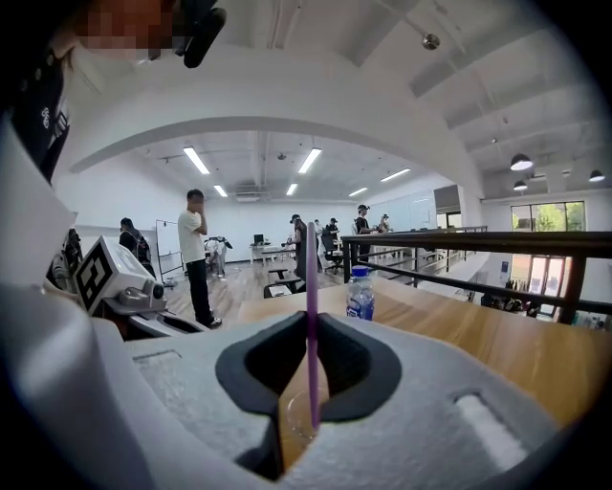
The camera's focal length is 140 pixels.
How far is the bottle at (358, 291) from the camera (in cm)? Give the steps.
Real size ≈ 5.9 cm
Edges: (348, 291), (373, 293)
Size in pixels = √((373 − 348)² + (293 − 291)²) = 25 px
Distance from the camera = focal length × real size ÷ size in pixels = 140 × 5.9 ÷ 25 = 33.0 cm
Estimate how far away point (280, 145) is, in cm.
348.1
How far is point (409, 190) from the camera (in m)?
4.692
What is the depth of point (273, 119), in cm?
114.0
